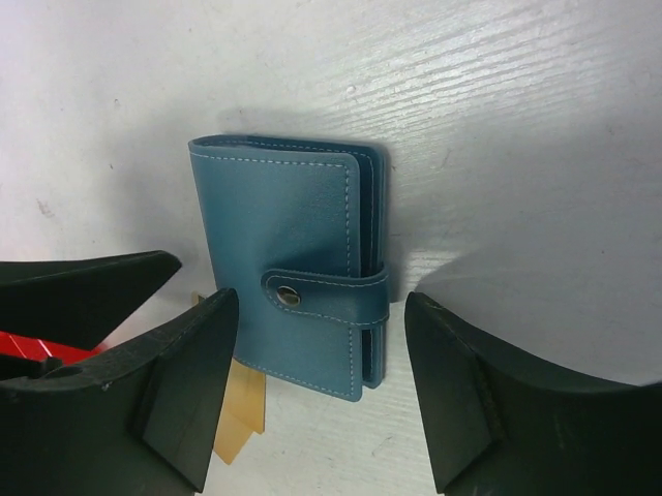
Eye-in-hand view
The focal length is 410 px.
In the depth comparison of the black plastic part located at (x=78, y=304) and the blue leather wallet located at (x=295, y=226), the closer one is the blue leather wallet.
